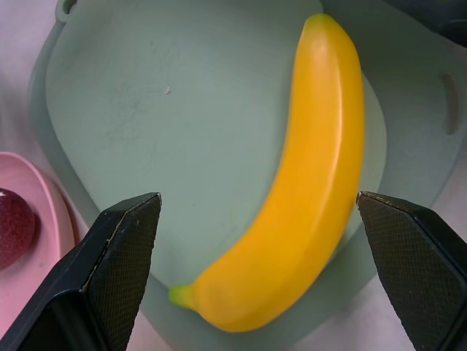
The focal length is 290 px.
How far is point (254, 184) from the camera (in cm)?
14.8
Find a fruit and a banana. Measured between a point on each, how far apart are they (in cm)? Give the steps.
Fruit: at (17, 216), depth ≈ 19.9 cm
Banana: at (271, 266), depth ≈ 11.2 cm
Gap across the image ≈ 16.7 cm
Depth gap = 19.9 - 11.2 = 8.7 cm
Straight-line distance = √(gap across the image² + depth gap²) = √(16.7² + 8.7²) = 18.8 cm
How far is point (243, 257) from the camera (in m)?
0.119
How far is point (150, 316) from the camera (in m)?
0.167
